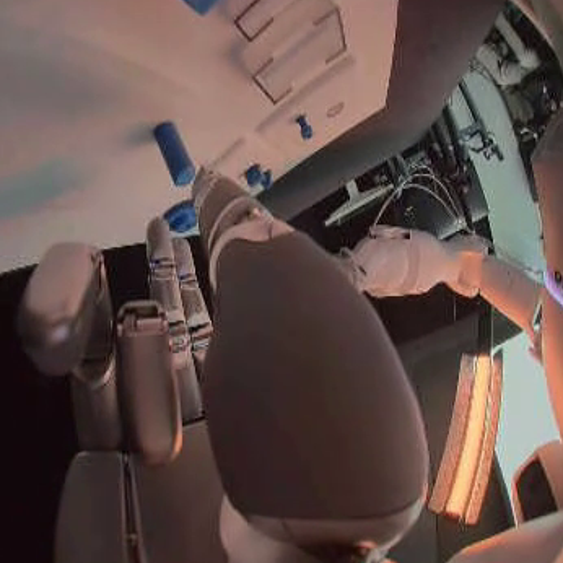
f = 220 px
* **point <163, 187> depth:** 20.6 cm.
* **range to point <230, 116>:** 16.9 cm.
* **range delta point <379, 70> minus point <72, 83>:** 13.9 cm.
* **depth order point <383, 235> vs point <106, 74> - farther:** Point <383, 235>.
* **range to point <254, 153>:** 24.7 cm.
